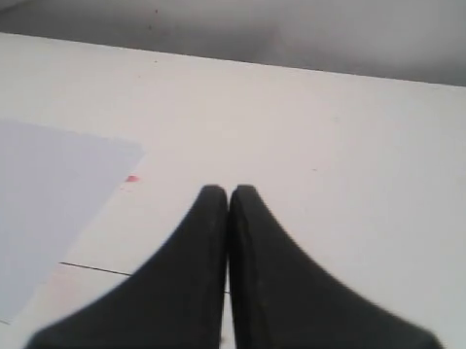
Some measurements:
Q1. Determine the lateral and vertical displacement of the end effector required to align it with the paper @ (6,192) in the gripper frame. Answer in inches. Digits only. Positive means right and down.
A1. [-7.6, 5.9]

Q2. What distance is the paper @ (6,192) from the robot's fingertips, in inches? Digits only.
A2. 14.7

